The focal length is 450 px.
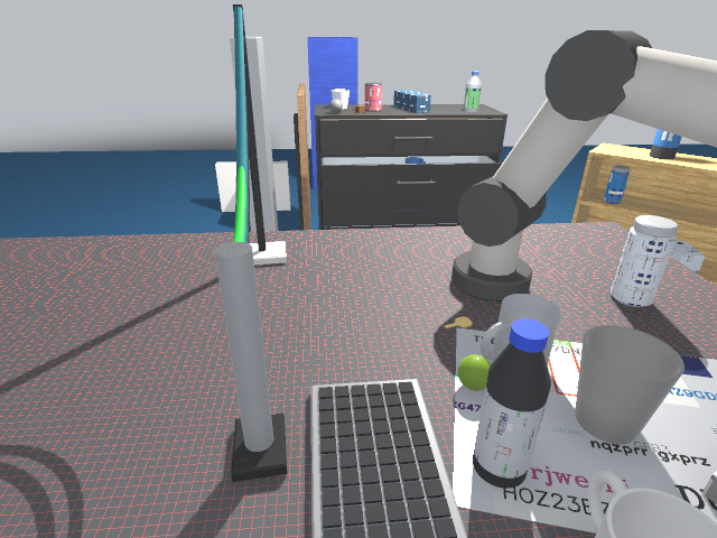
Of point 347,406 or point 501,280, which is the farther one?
point 501,280

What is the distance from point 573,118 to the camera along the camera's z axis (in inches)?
21.94

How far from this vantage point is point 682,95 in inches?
18.26

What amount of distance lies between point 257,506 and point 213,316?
33.5 centimetres

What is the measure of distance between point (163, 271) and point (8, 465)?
41.0cm

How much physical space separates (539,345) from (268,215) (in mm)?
1669

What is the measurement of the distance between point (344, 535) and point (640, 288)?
1.924 feet

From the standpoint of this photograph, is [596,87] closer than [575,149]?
Yes

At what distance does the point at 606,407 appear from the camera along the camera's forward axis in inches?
17.97

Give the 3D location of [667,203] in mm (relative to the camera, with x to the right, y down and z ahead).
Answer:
(1150, -244, 1668)

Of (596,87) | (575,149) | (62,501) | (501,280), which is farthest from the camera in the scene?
(501,280)

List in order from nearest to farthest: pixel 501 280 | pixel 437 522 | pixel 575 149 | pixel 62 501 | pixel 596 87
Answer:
pixel 437 522, pixel 62 501, pixel 596 87, pixel 575 149, pixel 501 280

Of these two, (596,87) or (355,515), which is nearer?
(355,515)

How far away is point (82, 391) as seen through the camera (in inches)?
21.27

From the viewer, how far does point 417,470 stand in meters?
0.428

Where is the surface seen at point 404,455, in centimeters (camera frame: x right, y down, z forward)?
(4.6, 18.4, 44.2)

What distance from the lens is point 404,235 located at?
96.3 cm

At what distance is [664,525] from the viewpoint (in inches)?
13.42

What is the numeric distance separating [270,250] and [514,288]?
1.468ft

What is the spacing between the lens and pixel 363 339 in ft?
2.093

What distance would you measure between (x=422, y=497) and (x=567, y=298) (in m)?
0.469

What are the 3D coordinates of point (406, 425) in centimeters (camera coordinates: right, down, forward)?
(5.1, 16.6, 47.6)

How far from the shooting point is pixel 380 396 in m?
0.514
